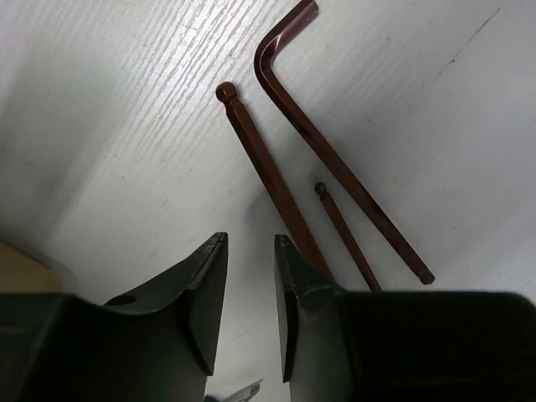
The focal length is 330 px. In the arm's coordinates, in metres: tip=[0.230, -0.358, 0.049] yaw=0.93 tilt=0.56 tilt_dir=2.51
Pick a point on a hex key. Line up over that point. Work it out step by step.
Hex key: pixel (296, 20)
Spot straight below the gripper: (253, 214)
Offset right in the image ≈ 0.020 m
Offset up in the image ≈ 0.095 m
Image right, in the arm's axes = (cos(yaw), sin(yaw)) = (cos(0.93), sin(0.93)) = (0.598, 0.802)
Image up, in the arm's axes = (-sin(yaw), cos(yaw)) = (-0.802, 0.598)
Move = offset right * image right + offset up * image up = 0.020 * (0.598, 0.802) + 0.095 * (-0.802, 0.598) = (-0.064, 0.073) m
Target = tip + move = (0.230, -0.358) + (-0.064, 0.073) = (0.166, -0.285) m
Length of the move = sqrt((-0.064)^2 + 0.073^2) = 0.097 m
Lined up before the move (within 0.02 m)? 0.097 >= 0.02, so no
